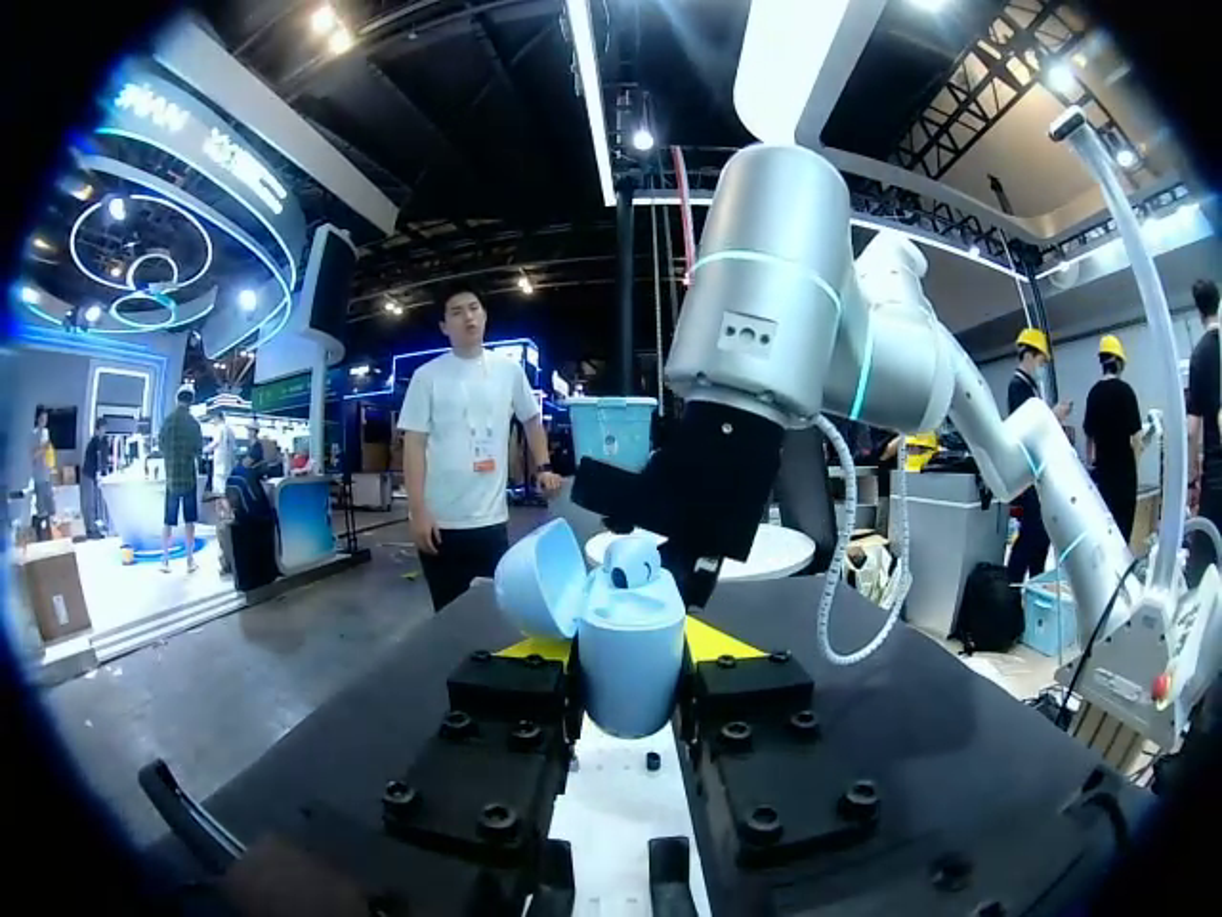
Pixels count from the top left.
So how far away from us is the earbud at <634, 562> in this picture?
9.6 cm.
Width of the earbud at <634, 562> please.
1.4 cm.
